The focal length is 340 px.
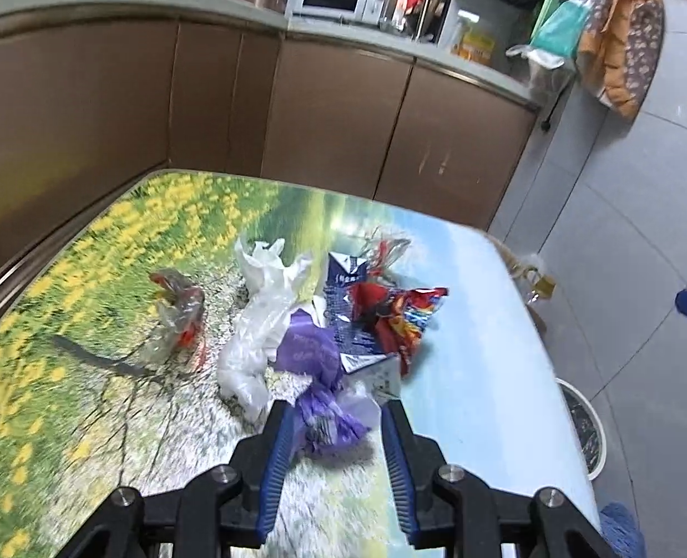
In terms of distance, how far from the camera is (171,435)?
18.4 centimetres

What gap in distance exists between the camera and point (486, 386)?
0.280 m

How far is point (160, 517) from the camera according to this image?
5.8cm

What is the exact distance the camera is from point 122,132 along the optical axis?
0.453m

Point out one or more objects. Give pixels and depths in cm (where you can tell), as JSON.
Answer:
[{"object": "white plastic bag", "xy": [260, 312], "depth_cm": 24.9}, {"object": "purple plastic bag", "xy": [318, 390], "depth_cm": 19.1}, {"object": "blue-and-white carton", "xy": [344, 301]}, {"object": "red snack wrapper", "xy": [398, 317], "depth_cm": 24.2}, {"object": "landscape-print table", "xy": [65, 335], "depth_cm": 21.7}]

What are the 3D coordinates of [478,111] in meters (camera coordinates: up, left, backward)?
(0.575, -0.448, -0.981)

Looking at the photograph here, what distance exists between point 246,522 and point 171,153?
750mm

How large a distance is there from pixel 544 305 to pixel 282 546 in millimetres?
1019

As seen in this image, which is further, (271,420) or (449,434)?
(449,434)

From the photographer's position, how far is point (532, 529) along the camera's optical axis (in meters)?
0.055

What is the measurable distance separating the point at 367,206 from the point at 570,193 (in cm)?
80.7

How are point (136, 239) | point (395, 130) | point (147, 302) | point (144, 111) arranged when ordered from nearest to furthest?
point (147, 302) < point (136, 239) < point (144, 111) < point (395, 130)

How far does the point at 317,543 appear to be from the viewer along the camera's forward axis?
0.151m

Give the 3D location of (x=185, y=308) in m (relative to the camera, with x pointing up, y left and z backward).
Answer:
(-0.020, 0.123, -0.244)

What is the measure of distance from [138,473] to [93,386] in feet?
0.261

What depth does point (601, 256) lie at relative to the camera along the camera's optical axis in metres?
0.695

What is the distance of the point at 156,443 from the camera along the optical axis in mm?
176

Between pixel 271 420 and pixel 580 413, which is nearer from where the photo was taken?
pixel 271 420
